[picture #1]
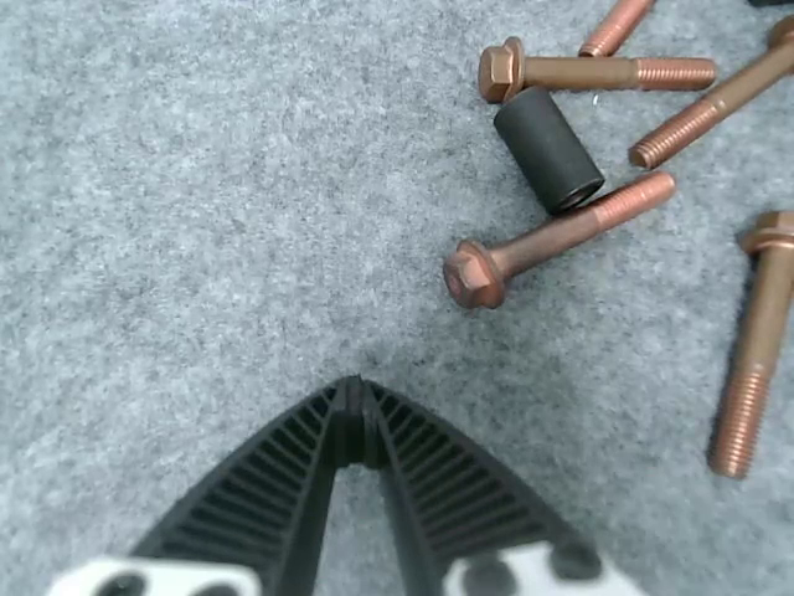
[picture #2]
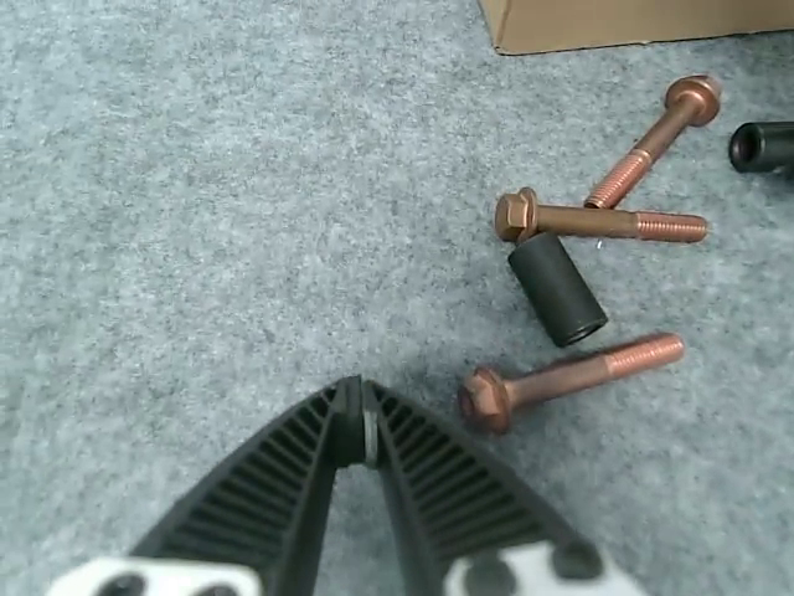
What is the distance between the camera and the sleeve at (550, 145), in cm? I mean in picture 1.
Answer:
In camera coordinates, the sleeve at (550, 145) has a depth of 15.9 centimetres.
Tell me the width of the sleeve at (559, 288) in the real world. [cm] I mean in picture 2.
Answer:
The physical width of the sleeve at (559, 288) comes out to 1.8 centimetres.
